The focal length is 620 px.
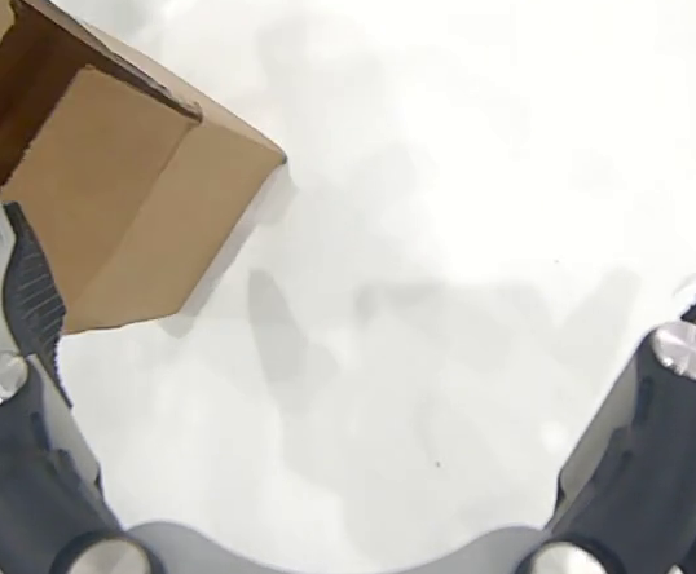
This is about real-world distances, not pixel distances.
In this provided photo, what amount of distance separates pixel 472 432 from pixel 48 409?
0.18m

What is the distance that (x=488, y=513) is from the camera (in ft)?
0.79

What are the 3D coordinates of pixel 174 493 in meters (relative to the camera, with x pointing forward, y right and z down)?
(0.265, -0.071, 0.080)

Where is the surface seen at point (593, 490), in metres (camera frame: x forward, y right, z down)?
(0.073, 0.027, 0.022)

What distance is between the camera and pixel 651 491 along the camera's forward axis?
70 mm

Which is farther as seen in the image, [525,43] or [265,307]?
[265,307]

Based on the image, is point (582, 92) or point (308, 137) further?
point (308, 137)

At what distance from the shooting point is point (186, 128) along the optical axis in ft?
0.56

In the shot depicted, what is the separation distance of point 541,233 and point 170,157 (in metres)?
0.14

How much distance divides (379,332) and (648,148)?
4.81 inches

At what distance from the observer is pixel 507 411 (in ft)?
0.78

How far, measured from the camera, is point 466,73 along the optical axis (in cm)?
23.0

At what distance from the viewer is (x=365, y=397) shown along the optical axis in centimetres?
24.7

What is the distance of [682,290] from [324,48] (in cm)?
16.4

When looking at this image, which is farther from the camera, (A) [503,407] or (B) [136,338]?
(B) [136,338]

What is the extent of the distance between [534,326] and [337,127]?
0.11 meters

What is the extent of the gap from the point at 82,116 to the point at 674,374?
14.9 cm

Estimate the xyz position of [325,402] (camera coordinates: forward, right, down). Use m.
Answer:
(0.250, -0.011, 0.043)

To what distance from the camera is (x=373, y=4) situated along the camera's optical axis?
0.23 metres

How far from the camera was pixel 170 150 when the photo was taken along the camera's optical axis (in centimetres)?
17.0

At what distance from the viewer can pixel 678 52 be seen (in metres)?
0.21
